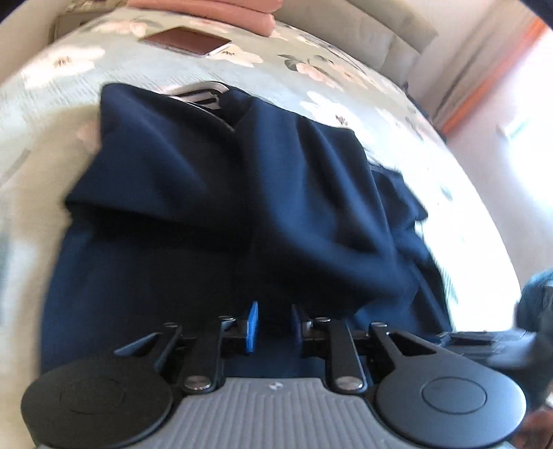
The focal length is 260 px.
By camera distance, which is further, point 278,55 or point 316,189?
point 278,55

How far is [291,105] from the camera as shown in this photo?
459 millimetres

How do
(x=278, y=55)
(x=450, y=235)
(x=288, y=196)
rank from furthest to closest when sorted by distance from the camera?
(x=278, y=55) → (x=450, y=235) → (x=288, y=196)

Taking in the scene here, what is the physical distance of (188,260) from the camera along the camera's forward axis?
0.197 meters

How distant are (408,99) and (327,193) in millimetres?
1571

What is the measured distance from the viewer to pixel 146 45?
0.377 m

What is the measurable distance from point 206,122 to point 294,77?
46.1cm

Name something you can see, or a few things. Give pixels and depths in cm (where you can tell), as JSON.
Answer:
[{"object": "pink folded cloth", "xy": [214, 13]}, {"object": "navy garment", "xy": [214, 193], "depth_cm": 20.7}, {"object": "floral bedspread", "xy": [345, 72], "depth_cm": 89.5}]

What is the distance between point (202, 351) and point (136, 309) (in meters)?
0.115

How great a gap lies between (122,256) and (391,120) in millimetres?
897

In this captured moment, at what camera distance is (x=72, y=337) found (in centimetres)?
12.3

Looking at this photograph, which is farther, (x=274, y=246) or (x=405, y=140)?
(x=405, y=140)

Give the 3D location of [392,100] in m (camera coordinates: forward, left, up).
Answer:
(1.016, -0.565, 0.696)

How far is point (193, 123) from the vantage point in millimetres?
244

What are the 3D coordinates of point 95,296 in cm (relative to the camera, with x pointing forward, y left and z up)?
(14.7, 12.8, -3.7)

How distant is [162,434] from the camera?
39mm

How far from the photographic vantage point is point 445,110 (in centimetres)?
151.0

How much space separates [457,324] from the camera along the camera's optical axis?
1.125 ft
